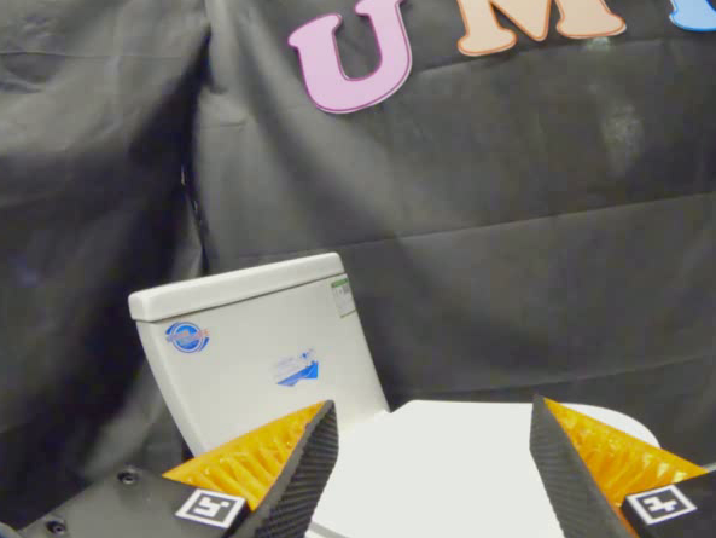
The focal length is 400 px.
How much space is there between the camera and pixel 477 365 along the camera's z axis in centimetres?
74.6

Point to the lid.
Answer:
(443, 486)

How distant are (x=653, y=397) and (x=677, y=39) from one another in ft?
2.843

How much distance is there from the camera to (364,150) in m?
0.779

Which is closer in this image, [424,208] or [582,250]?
[582,250]

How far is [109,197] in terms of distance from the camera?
69.4 centimetres

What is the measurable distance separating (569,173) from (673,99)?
0.296m

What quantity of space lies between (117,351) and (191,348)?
0.354 metres

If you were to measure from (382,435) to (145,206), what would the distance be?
2.336 ft

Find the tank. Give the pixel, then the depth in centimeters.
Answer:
(251, 353), 50.5 centimeters

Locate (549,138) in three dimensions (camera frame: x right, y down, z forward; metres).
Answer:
(0.347, -0.281, 0.635)

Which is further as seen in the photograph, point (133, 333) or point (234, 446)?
point (133, 333)

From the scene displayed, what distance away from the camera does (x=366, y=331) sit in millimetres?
826

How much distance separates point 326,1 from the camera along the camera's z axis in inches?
29.29

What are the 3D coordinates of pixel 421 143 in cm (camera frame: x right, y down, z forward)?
(11.7, -28.1, 73.0)

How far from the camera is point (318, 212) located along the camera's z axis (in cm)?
83.2

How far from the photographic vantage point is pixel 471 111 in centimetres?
67.9

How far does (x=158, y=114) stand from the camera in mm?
810
